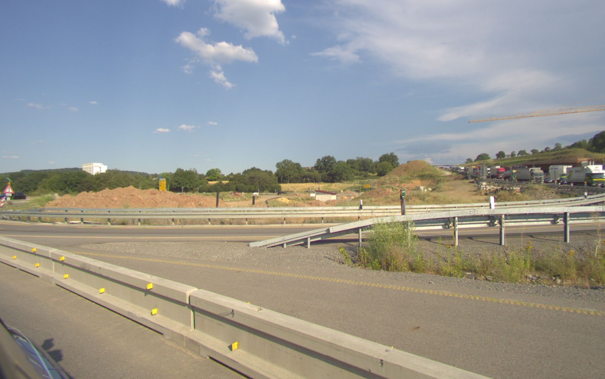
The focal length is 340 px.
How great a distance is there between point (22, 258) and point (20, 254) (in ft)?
0.43

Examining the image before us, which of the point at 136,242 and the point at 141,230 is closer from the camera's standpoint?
the point at 136,242

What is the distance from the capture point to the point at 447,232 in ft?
38.6

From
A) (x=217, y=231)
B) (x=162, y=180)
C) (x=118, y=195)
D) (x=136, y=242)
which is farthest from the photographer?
(x=162, y=180)

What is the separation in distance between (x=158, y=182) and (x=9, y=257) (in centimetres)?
7686

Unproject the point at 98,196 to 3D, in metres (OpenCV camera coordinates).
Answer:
(-29.19, 0.97, 48.35)

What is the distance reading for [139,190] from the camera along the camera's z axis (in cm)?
5842

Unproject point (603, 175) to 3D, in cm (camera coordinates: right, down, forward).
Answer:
(5156, -227, 5735)

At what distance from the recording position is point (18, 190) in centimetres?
4305

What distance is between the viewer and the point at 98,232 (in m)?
14.6

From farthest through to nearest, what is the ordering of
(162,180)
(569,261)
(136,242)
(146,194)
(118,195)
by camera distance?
(162,180) → (146,194) → (118,195) → (136,242) → (569,261)

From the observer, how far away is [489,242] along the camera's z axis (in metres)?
9.79

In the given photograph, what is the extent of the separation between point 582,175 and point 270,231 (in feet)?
226

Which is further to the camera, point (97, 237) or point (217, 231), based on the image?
point (217, 231)

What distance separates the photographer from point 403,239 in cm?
801

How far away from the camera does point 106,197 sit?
162 ft

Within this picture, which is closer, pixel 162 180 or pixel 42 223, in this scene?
pixel 42 223

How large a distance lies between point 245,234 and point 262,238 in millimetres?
1971

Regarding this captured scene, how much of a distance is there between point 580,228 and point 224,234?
13365mm

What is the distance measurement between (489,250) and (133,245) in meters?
9.96

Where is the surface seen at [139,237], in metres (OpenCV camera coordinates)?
(-5.85, 1.68, 12.15)

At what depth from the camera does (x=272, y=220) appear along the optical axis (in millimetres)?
19445

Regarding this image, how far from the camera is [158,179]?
259ft
